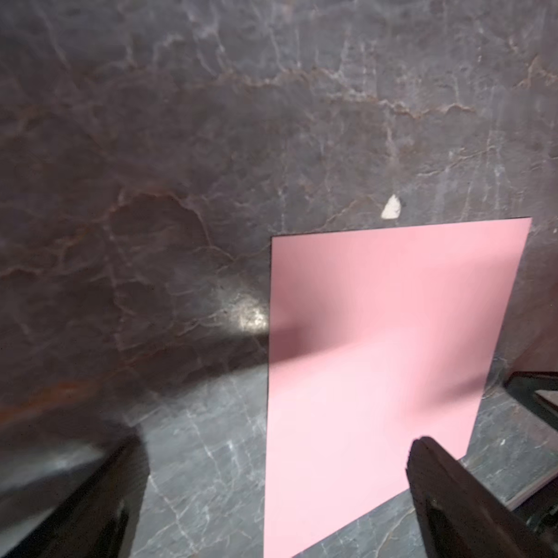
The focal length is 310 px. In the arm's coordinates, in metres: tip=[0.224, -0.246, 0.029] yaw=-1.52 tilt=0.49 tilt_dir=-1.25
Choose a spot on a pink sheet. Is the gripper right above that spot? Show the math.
Pink sheet: at (388, 303)
Going straight down, the gripper lands at: (253, 409)
Error right in the image ≈ 0.060 m
Error up in the image ≈ 0.026 m
Image right, in the arm's axes = (cos(yaw), sin(yaw)) = (cos(-1.52), sin(-1.52)) = (0.051, -0.999)
Image up, in the arm's axes = (-sin(yaw), cos(yaw)) = (0.999, 0.051)
Move = error right · image right + error up · image up = 0.060 · (0.051, -0.999) + 0.026 · (0.999, 0.051) = (0.029, -0.059) m
Goal = tip + move = (0.224, -0.246) + (0.029, -0.059) = (0.253, -0.305) m
Length of the move = √(0.029² + (-0.059)²) = 0.066 m
Lined up (within 0.02 m)? 0.066 ≥ 0.02, so no
